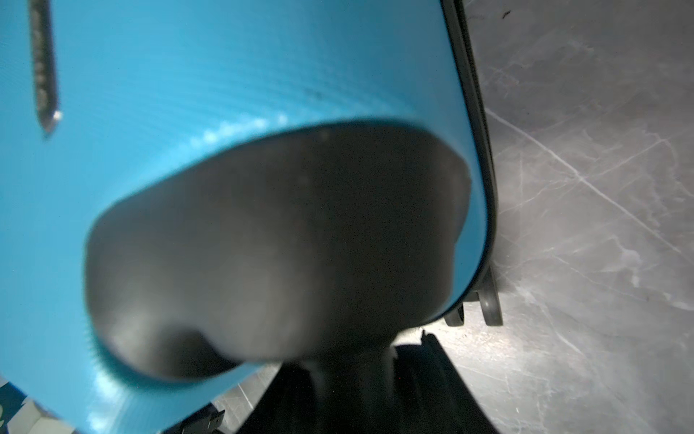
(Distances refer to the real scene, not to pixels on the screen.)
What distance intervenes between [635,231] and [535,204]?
6.4cm

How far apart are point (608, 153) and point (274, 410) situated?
254 mm

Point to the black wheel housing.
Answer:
(281,244)

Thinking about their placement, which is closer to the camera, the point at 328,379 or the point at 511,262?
the point at 328,379

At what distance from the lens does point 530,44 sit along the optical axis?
0.644ft

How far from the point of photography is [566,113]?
0.190 m

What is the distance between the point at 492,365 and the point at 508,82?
0.777 ft

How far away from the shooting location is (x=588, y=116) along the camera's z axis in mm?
184

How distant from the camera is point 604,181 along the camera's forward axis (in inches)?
7.19

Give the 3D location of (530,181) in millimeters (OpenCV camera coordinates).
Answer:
(142, -23, 204)

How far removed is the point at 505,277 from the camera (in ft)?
0.710

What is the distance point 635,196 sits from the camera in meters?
0.176

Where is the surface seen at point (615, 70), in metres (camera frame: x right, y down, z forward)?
(0.185, -0.095, 0.175)

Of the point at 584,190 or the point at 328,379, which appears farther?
the point at 584,190

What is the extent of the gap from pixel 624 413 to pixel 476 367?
10.4cm

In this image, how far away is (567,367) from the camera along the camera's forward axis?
20.1cm

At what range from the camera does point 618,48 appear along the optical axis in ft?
0.571

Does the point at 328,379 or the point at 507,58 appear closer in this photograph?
the point at 328,379
